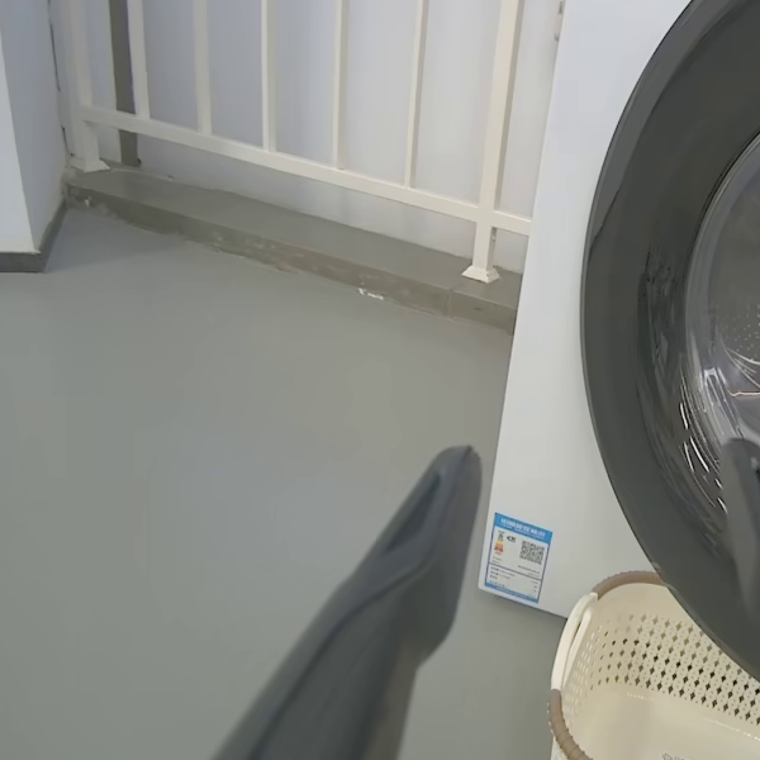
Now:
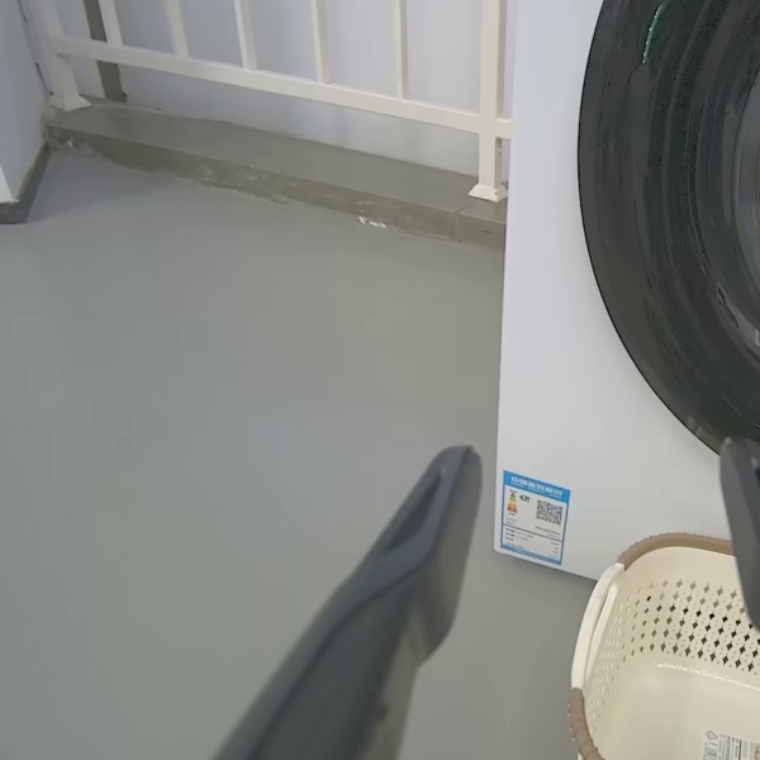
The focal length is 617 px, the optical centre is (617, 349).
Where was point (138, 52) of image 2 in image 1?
[163, 126]
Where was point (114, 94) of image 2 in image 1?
[130, 160]
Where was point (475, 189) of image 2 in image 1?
[468, 270]
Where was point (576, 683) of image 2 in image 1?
[556, 685]
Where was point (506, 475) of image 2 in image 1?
[496, 516]
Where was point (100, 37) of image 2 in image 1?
[128, 110]
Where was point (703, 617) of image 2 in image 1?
[663, 651]
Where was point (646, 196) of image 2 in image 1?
[633, 287]
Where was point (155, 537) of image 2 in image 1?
[161, 566]
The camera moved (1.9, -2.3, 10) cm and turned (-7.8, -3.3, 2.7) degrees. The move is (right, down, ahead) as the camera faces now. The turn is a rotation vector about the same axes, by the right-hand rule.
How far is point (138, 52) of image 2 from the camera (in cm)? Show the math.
Same point in image 1: (163, 126)
Lens distortion: too large to triangulate
Depth by eye ~ 115.2 cm
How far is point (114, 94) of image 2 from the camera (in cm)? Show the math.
Same point in image 1: (130, 160)
Lens distortion: too large to triangulate
Depth by eye ~ 126.4 cm
